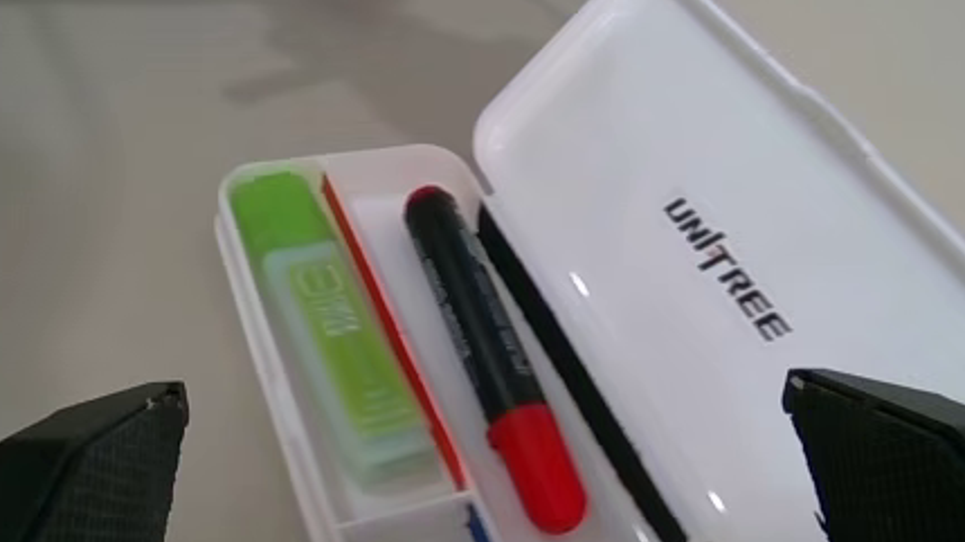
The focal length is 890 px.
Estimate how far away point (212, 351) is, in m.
0.27
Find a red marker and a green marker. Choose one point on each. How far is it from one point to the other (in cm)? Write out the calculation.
Red marker: at (527, 437), depth ~ 23.9 cm
Green marker: at (291, 241), depth ~ 27.4 cm
Gap in the image plane ~ 8.9 cm
Depth gap = 27.4 - 23.9 = 3.5 cm
Distance = sqrt(gap in the image plane**2 + depth gap**2) = sqrt(8.9**2 + 3.5**2) = 9.6 cm
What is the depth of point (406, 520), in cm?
22.6
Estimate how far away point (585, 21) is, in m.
0.29
